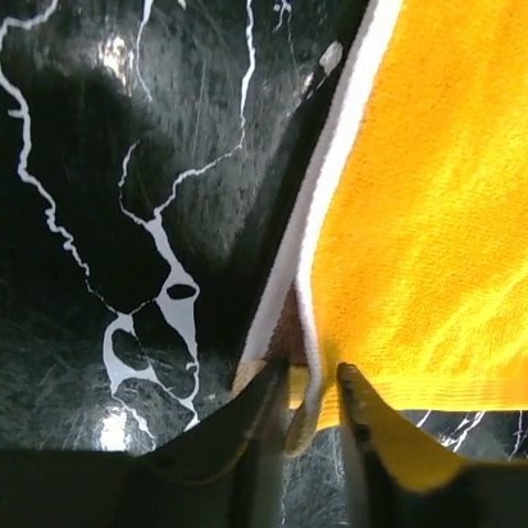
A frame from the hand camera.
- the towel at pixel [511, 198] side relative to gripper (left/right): right
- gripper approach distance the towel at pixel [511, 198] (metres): 0.049
